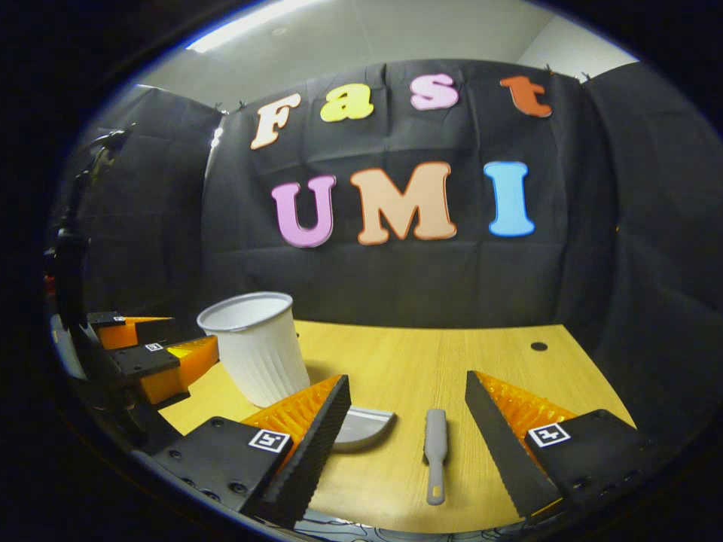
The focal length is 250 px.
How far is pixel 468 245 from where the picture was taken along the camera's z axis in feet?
1.918

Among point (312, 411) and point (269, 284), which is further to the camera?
point (269, 284)

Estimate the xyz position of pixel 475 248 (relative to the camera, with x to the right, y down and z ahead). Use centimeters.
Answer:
(28.6, -7.2, 58.0)

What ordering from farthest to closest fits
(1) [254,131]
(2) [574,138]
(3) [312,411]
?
(1) [254,131] → (2) [574,138] → (3) [312,411]

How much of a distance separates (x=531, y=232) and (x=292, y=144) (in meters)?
0.753

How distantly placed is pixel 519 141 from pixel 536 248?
0.343 meters

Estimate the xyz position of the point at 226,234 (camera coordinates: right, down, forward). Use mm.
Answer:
(-508, -165, 821)

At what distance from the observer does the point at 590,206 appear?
44.5cm

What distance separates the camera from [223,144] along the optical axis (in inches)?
29.74

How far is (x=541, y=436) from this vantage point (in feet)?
0.153

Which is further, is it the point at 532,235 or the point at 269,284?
the point at 269,284

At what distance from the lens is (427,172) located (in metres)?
0.579

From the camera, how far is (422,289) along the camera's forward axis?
645mm

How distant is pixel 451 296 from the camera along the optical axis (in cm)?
62.5

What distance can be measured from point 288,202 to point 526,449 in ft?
2.568

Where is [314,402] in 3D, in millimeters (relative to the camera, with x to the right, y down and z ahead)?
(-26, 73, 106)

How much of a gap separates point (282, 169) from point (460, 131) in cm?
53.1

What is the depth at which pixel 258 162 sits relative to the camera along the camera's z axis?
28.35 inches

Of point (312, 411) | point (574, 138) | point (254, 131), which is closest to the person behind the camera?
point (312, 411)

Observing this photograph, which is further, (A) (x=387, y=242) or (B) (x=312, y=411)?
(A) (x=387, y=242)

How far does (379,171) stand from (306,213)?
248 millimetres

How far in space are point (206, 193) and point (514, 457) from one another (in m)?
1.137

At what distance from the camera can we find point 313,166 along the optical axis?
66.5cm
